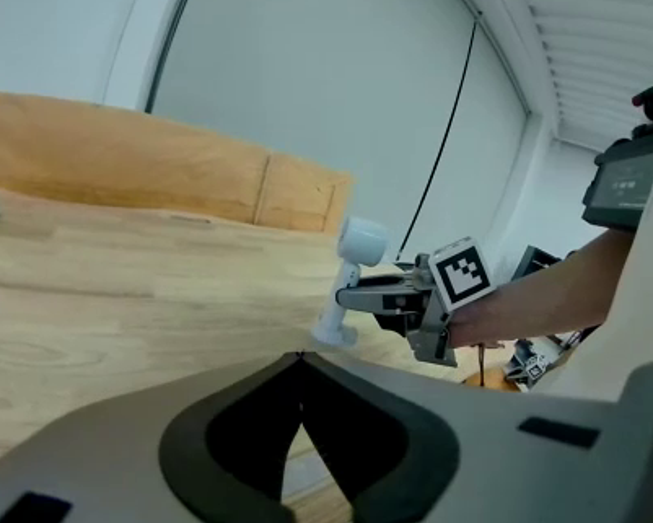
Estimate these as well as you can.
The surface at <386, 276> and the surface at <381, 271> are 17.8 in apart.
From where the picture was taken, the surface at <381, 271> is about 32.5 in away.
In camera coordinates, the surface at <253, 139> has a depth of 36.4 in.
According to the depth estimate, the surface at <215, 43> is 25.6 in from the camera.
